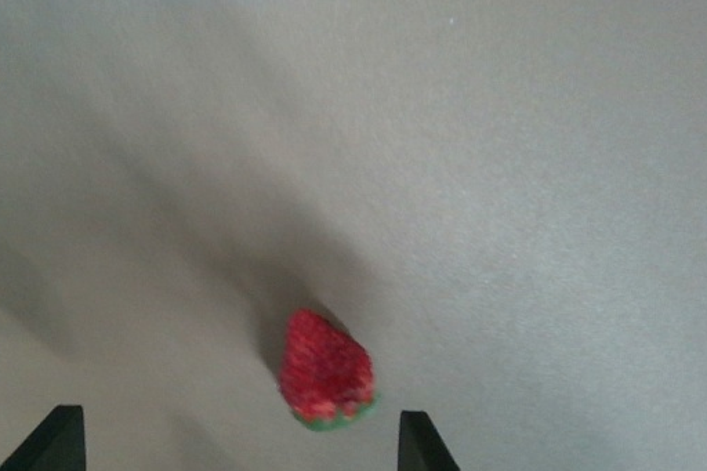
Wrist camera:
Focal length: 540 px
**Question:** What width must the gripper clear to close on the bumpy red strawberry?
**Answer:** Close to 2.9 centimetres.

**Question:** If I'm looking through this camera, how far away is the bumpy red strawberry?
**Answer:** Its depth is about 16.7 centimetres.

